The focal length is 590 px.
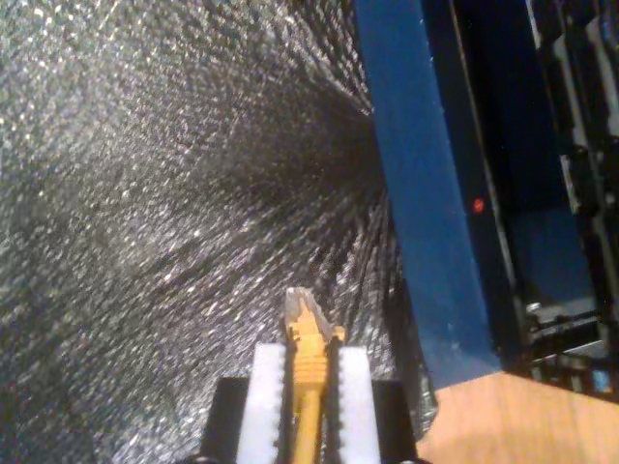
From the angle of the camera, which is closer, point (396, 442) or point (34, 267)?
point (396, 442)

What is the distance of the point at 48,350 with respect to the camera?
0.371 meters

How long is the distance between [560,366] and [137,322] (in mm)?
318

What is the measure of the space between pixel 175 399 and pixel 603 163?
30.6 centimetres

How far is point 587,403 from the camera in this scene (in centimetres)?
52.1

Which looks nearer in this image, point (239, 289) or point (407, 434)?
point (407, 434)

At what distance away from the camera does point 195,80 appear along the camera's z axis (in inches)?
16.18

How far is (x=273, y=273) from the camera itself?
417 millimetres

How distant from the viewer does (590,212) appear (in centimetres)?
36.8

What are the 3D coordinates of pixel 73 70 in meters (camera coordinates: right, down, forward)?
(-0.158, -0.104, 0.386)

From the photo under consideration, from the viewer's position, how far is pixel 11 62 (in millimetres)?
375

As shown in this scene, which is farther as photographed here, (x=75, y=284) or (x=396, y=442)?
(x=75, y=284)

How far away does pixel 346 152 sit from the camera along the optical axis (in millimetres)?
443

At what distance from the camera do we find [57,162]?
38.0 cm

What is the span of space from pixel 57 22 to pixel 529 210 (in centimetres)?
36.7

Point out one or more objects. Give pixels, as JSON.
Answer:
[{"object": "cable", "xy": [308, 387]}]

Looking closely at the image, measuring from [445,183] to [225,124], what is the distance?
0.638 feet

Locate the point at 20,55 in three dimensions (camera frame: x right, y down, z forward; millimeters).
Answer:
(-188, -111, 377)
